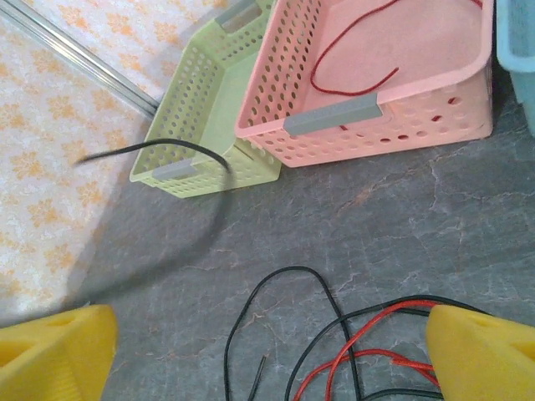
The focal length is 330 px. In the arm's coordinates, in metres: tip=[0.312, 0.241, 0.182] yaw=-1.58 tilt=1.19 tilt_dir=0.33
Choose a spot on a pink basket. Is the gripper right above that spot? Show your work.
Pink basket: at (435, 102)
Going straight down, the gripper lands at: (446, 376)
Offset right in the picture ≈ 0.056 m (measured in the arm's xy plane; from this camera angle, the point appears left of the landing spot)
Offset up in the picture ≈ 0.154 m
Picture right, in the arm's axes = (cos(yaw), sin(yaw)) = (cos(-1.58), sin(-1.58)) = (-0.009, -1.000)
Picture up, in the arm's axes = (-sin(yaw), cos(yaw)) = (1.000, -0.009)
Move = offset right * picture right + offset up * picture up = 0.056 * (-0.009, -1.000) + 0.154 * (1.000, -0.009) = (0.153, -0.057) m
Target = tip + move = (0.312, 0.241) + (0.153, -0.057) = (0.465, 0.184) m
Length of the move = sqrt(0.153^2 + (-0.057)^2) = 0.163 m
Lined up (within 0.02 m)? 0.163 >= 0.02, so no
